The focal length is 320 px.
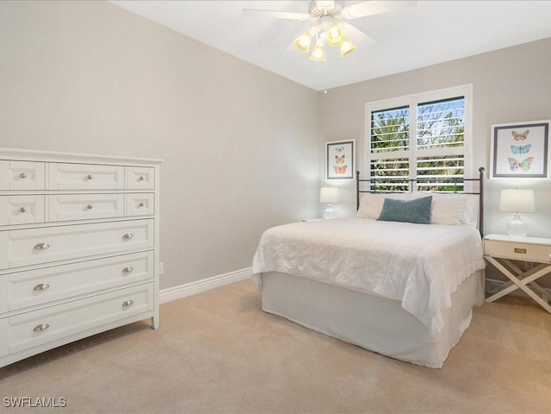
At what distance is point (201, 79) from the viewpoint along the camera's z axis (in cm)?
335

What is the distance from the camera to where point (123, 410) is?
5.20ft

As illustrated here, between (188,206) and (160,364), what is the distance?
161 centimetres

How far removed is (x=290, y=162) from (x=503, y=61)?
8.59ft

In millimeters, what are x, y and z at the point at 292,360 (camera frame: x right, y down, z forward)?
(106, 967, 2051)

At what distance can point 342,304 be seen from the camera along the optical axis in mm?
2322

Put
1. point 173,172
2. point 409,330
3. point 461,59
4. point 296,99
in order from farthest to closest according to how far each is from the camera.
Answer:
point 296,99 → point 461,59 → point 173,172 → point 409,330

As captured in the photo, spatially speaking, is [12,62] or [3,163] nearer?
[3,163]

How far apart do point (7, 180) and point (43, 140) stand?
0.70 metres

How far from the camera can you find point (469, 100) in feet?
12.0

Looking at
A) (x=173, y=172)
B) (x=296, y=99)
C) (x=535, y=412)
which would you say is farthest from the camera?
(x=296, y=99)

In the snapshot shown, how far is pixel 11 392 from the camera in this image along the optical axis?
5.59 feet

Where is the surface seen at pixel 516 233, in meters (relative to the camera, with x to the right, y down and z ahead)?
(2.35, 0.26, 3.15)

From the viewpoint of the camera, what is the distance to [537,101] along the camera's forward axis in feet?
10.6

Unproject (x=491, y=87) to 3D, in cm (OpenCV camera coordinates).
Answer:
(233, -129, 351)

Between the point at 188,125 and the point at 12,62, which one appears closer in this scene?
the point at 12,62

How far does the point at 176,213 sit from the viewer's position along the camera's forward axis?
10.4ft

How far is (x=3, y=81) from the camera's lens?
216cm

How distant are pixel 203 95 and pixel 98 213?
1.77 meters

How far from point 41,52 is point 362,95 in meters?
3.64

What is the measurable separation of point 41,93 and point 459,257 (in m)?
3.25

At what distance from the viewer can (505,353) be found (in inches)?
83.8

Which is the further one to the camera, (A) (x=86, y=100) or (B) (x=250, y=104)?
(B) (x=250, y=104)
